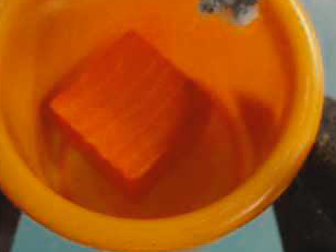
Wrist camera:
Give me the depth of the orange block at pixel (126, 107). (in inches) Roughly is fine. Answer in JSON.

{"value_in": 5}

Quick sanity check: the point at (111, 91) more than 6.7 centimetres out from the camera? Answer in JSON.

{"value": true}

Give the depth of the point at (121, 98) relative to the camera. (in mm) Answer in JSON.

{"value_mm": 132}

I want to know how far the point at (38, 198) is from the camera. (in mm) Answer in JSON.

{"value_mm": 100}

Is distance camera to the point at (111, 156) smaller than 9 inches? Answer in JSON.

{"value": true}

